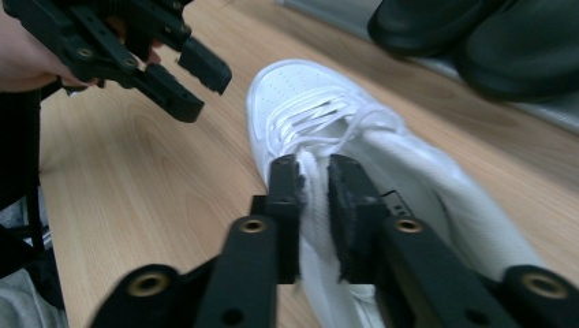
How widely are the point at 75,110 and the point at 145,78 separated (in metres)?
0.288

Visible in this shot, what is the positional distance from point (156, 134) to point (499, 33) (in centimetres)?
32.3

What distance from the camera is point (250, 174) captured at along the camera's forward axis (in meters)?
0.257

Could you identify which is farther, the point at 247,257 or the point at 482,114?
the point at 482,114

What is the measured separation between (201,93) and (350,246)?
0.986 feet

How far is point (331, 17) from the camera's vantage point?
13.36 inches

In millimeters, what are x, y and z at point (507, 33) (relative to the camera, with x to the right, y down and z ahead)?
(163, -97, 219)

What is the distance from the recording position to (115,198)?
28.4 cm

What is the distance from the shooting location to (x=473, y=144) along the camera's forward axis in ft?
0.714

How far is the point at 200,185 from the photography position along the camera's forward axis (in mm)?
266

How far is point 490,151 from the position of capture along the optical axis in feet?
0.695

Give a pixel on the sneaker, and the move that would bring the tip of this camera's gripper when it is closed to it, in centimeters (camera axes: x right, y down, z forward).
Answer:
[314, 198], offset (0.1, 0.6, -0.2)

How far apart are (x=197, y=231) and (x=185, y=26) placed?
0.512 ft

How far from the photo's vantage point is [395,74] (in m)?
0.275

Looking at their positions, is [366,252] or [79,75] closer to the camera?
[366,252]

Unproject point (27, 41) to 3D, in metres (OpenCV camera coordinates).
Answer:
(-0.173, -0.081, 0.196)

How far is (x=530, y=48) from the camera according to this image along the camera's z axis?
0.679ft

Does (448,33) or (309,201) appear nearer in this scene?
(309,201)
